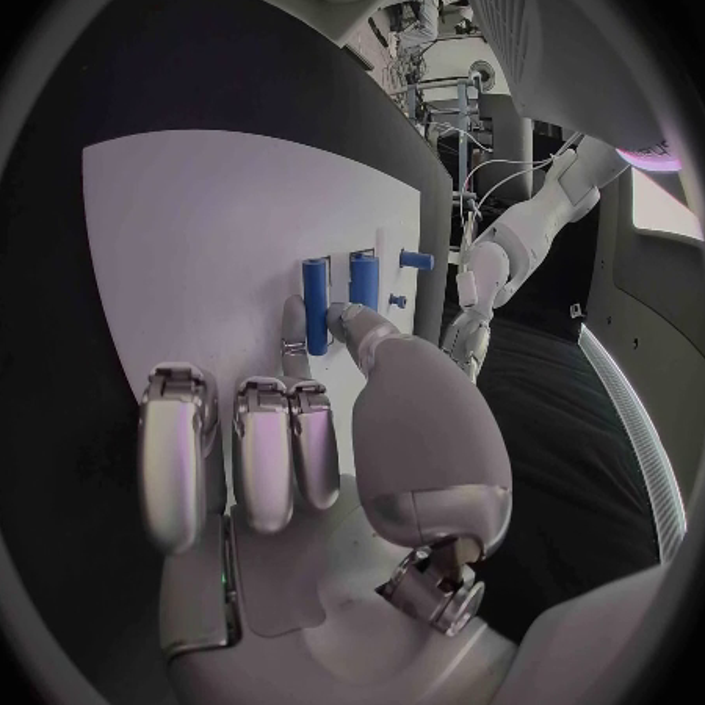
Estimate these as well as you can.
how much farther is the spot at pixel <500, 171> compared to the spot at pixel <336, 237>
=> With the spot at pixel <336, 237> set to zero depth, the spot at pixel <500, 171> sits at 783 millimeters.
